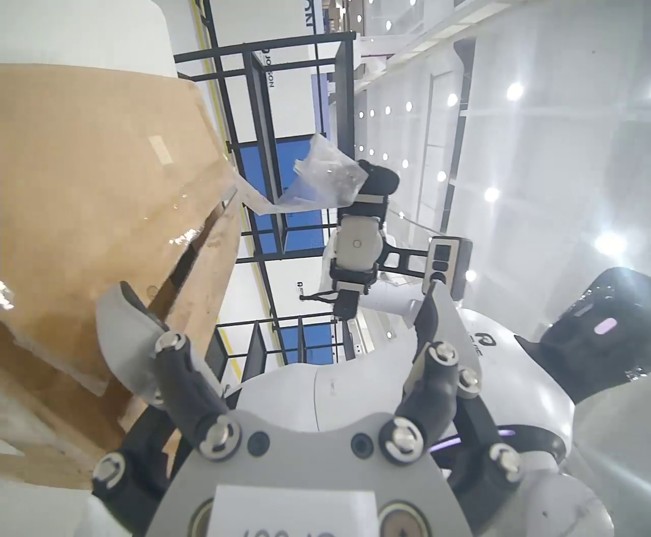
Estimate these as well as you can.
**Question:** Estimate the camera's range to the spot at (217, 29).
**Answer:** 2162 millimetres

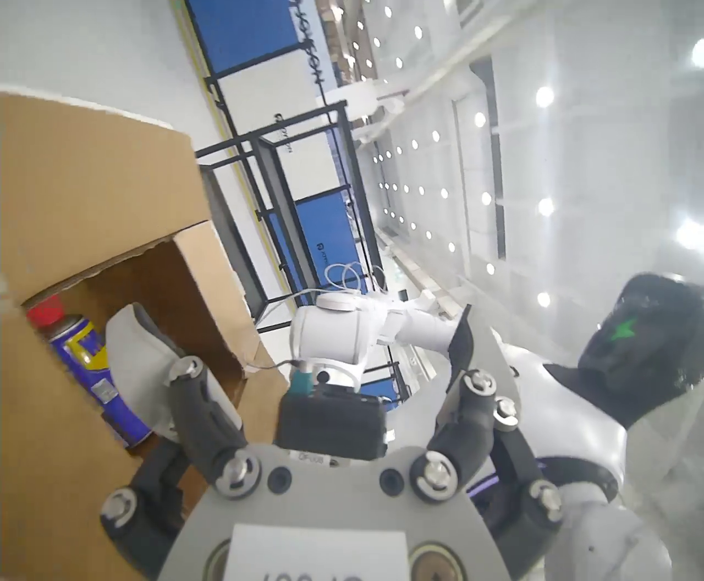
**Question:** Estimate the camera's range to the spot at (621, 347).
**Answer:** 411 millimetres

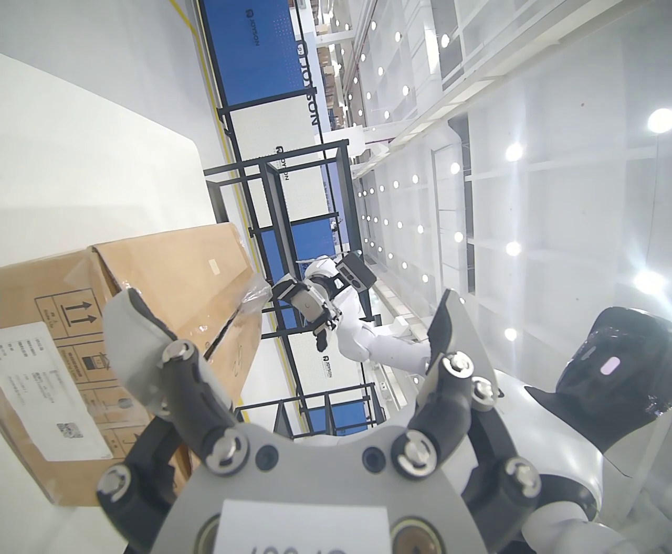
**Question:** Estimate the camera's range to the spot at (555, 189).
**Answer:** 3227 millimetres

